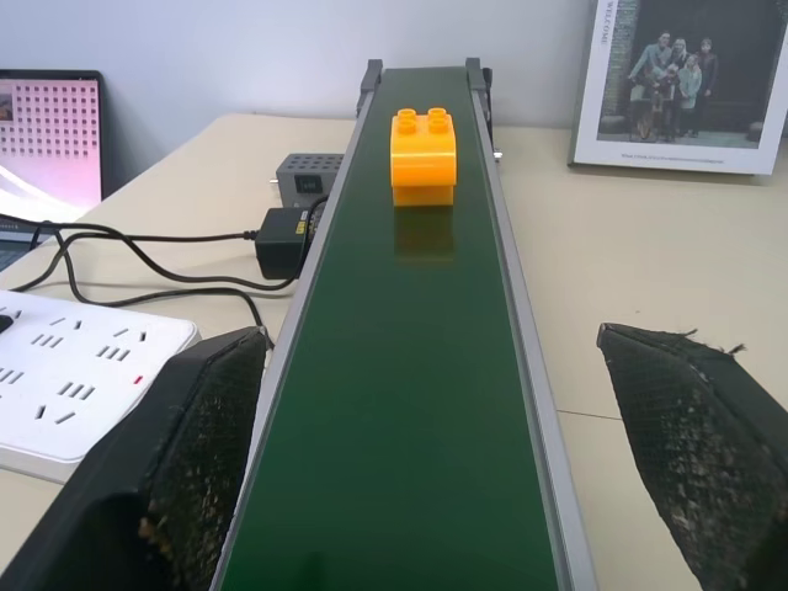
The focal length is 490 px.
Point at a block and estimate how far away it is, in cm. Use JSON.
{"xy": [424, 156], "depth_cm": 23.8}
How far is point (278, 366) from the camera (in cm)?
17.1
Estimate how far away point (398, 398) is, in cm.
15.8
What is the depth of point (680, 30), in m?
0.422
